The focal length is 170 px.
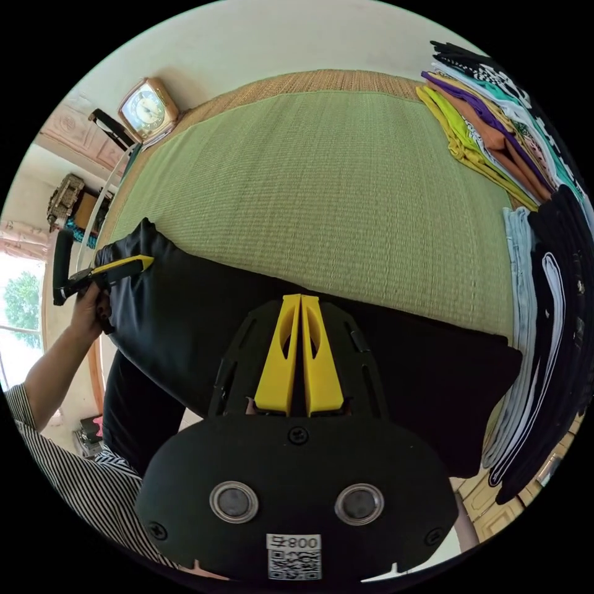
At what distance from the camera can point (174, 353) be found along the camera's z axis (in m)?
0.242

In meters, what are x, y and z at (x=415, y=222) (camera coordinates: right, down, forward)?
(0.172, -0.119, 0.209)

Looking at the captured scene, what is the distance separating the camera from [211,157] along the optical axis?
1.041 feet

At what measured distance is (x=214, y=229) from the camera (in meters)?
0.280

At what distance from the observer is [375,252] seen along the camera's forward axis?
216mm

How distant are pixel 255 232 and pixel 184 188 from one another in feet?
0.968

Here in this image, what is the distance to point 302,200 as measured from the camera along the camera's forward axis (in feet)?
0.809

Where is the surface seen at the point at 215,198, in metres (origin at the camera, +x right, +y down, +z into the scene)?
(-0.171, -0.208, 0.290)

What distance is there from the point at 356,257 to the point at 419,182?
19.3cm

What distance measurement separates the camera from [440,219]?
20.0cm

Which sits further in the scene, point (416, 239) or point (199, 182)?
point (199, 182)

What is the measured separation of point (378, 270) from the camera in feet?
0.697

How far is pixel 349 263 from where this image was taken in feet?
0.728

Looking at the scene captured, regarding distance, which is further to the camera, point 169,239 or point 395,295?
point 169,239

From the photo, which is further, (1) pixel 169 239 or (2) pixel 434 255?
(1) pixel 169 239

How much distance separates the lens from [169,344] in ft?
0.814

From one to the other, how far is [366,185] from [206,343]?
0.346m

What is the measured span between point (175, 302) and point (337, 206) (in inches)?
12.09

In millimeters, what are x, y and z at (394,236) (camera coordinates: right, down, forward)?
(132, -92, 212)

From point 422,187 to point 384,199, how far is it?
0.273 feet

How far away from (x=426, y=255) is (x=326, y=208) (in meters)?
0.161
